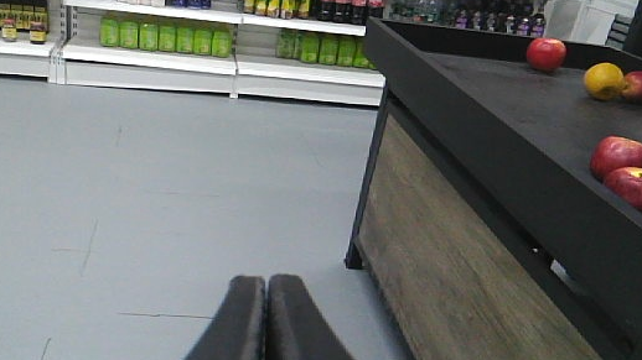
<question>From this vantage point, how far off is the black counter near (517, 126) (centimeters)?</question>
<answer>93.7 cm</answer>
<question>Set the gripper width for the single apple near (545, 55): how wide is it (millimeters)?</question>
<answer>98 mm</answer>
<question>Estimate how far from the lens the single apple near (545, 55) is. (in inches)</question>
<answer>63.5 in</answer>
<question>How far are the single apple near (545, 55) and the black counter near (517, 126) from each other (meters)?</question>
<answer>0.796 m</answer>
